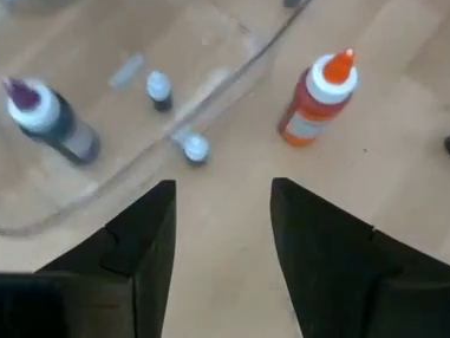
Input: Would a leftward sideways sweep of the gripper, in the camera's view, be the direction that could clip the purple-capped bottle at pixel [51, 119]?
Output: yes
Input: Would pulling the purple-capped bottle at pixel [51, 119] toward the small bottle at pixel [195, 149] mean dragging it to the right in the image?
Output: yes
